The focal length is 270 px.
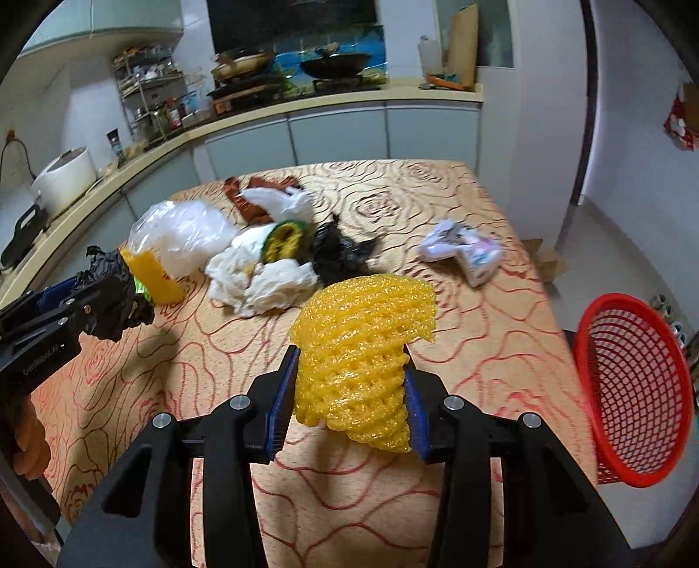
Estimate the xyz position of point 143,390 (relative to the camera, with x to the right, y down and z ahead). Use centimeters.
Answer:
(-17.4, 8.9, 16.9)

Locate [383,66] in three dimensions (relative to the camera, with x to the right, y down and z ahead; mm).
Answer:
(194, -1171, 1063)

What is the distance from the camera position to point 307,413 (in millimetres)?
96

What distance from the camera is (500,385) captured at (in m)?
0.147

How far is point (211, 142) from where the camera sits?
869mm

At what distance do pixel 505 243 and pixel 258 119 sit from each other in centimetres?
96.6

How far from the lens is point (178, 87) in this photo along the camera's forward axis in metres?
0.981

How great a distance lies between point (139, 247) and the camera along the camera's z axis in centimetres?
17.9

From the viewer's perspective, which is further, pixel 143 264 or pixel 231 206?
pixel 231 206

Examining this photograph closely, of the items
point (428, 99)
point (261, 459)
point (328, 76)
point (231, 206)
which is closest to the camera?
point (261, 459)

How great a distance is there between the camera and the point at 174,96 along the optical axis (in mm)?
988

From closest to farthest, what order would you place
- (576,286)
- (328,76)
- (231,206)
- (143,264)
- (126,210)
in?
(143,264) < (231,206) < (126,210) < (328,76) < (576,286)

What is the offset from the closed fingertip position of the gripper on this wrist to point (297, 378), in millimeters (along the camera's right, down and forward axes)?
(-21, 0, -28)

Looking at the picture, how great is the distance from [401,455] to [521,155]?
35.73 inches

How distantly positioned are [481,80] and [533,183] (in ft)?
1.440

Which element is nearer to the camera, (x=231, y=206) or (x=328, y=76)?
(x=231, y=206)

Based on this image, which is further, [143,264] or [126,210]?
[126,210]

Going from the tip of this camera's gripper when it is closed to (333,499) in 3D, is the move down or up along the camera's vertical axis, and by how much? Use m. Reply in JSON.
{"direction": "down", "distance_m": 0.079}

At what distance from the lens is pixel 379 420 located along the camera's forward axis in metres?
0.084

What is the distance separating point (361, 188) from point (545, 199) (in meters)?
0.823

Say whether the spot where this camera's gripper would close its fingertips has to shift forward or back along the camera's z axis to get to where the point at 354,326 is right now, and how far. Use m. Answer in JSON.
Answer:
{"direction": "back", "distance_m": 0.034}

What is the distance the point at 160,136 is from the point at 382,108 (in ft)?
3.270

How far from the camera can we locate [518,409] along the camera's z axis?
0.432 ft

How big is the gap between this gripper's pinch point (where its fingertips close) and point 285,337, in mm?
84

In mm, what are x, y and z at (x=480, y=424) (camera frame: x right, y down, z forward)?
(38, 40, 63)

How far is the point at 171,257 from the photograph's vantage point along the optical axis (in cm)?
21.4

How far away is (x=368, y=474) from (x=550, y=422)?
119 mm
